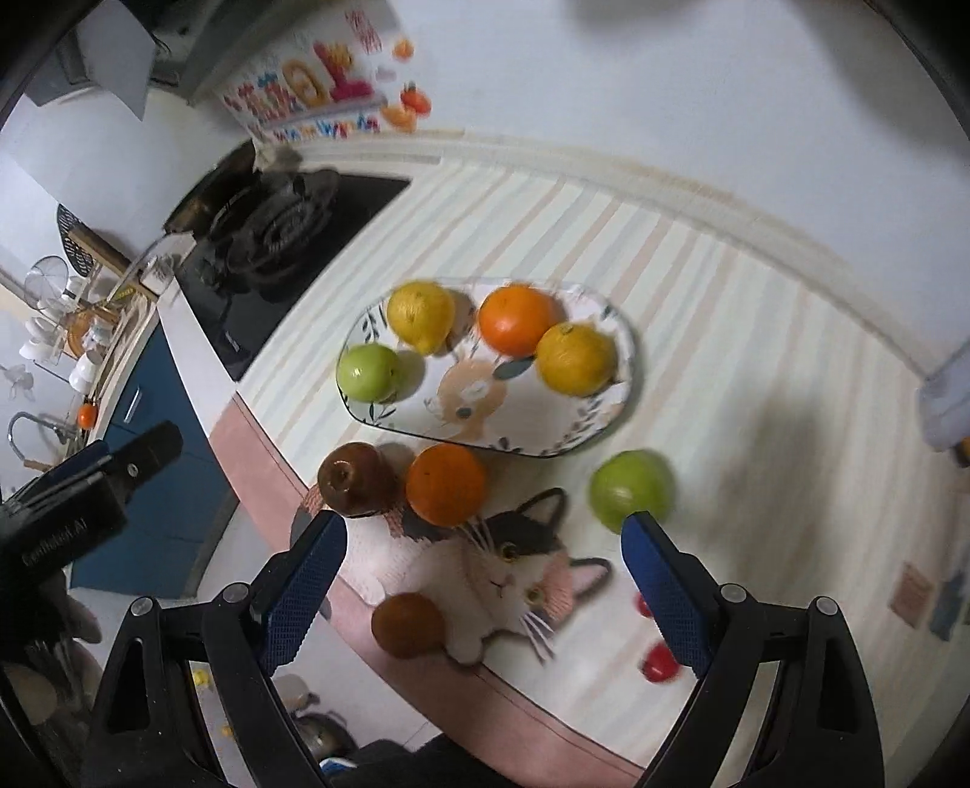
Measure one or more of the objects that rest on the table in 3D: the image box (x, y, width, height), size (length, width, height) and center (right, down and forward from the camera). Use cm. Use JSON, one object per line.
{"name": "green apple", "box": [336, 343, 64, 59], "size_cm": [5.1, 4.4, 6.0], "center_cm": [-9.8, -1.1, 33.2]}

